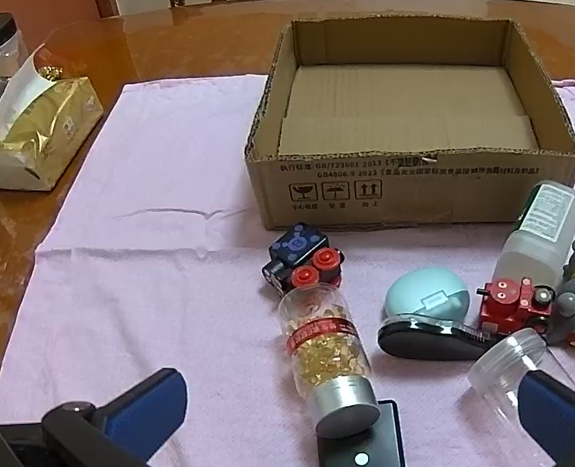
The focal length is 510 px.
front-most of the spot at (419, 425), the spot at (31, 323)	The spot at (419, 425)
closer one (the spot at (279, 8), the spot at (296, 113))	The spot at (296, 113)
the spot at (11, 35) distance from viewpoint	51 centimeters
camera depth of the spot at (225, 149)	49 centimeters
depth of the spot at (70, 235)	44 centimeters
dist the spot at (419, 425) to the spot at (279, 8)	63 centimeters
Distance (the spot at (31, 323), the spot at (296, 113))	31 centimeters
